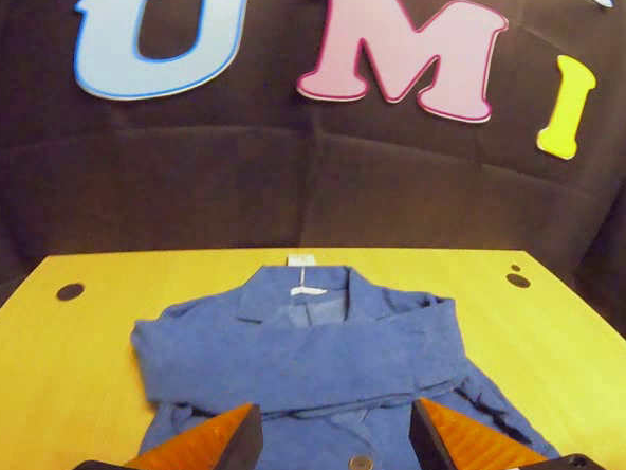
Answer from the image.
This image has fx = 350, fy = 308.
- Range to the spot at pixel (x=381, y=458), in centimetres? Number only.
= 22.8
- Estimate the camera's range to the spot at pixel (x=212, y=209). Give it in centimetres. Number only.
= 58.4
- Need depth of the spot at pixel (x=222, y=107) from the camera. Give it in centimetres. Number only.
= 49.1
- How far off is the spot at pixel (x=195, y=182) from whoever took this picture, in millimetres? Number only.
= 551
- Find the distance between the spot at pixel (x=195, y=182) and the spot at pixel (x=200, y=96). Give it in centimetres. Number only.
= 16.6
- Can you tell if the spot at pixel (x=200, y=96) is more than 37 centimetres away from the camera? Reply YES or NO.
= YES
